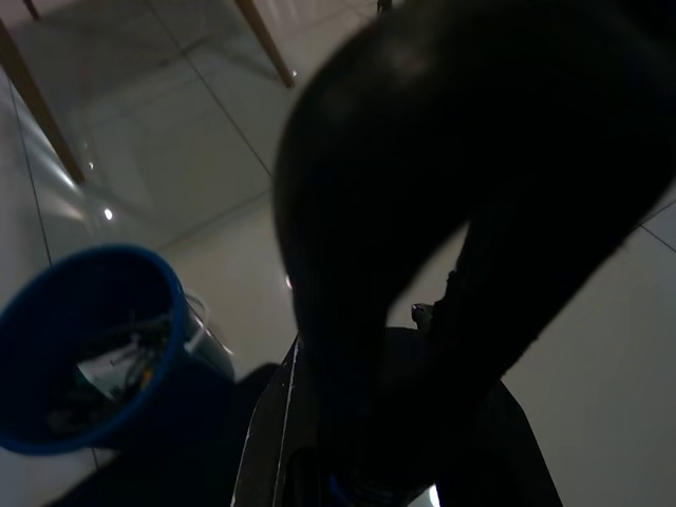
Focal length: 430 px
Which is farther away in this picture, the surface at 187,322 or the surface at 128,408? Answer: the surface at 187,322
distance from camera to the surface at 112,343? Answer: 69.6 centimeters
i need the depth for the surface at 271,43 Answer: 113.0 centimeters
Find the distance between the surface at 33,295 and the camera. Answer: 62.7 centimeters
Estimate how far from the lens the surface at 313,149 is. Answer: 5.8 centimeters
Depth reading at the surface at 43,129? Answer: 100.7 centimeters
